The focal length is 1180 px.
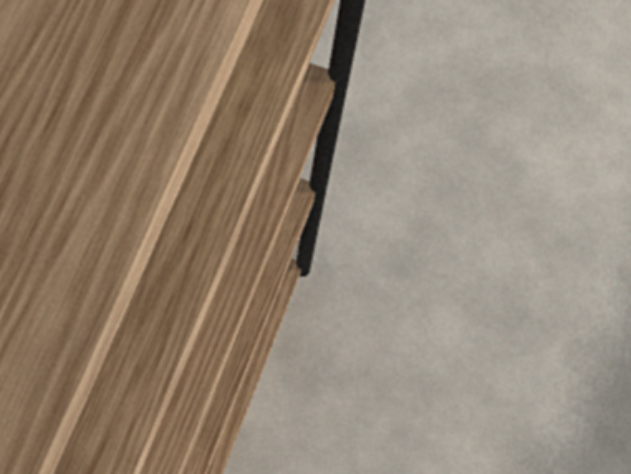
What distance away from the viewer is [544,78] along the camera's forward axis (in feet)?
3.364

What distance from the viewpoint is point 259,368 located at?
0.893m

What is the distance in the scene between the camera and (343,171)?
3.207 feet

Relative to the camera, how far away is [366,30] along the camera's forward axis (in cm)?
103.0

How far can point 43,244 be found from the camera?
290 millimetres

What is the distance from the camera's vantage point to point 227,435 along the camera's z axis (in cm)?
87.2
